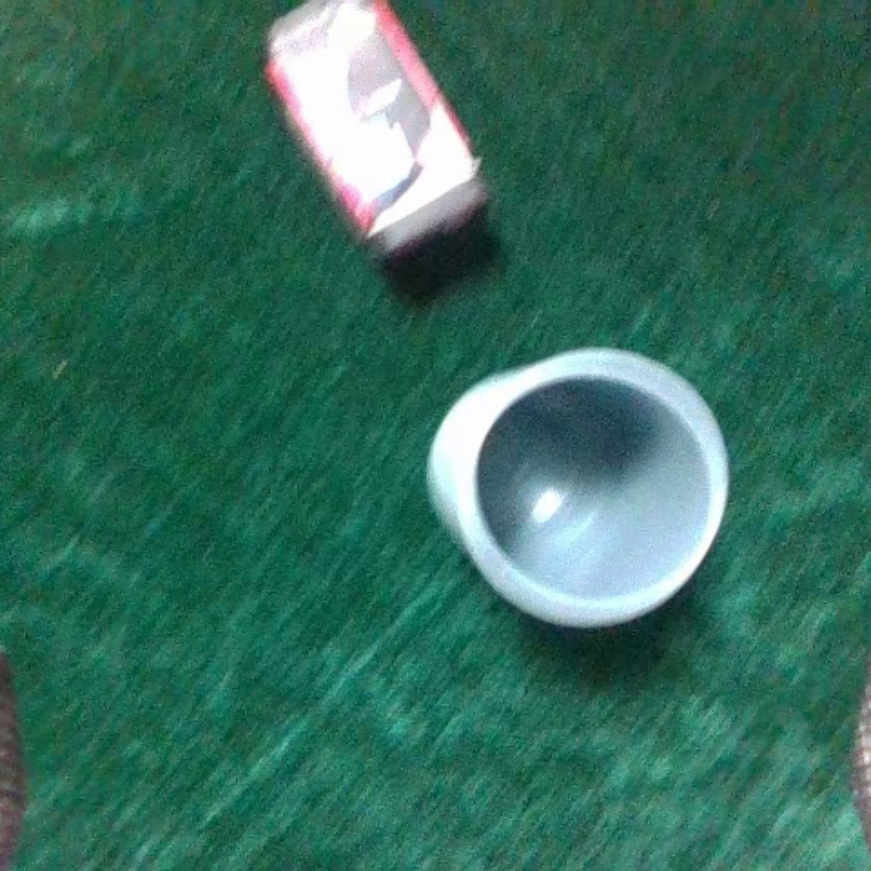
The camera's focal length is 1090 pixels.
Counting only the direction the gripper points, the cup is ahead of the jaw tips by 0.247 m.
In the left-right direction, the cup is displaced from the claw by 0.059 m to the right.
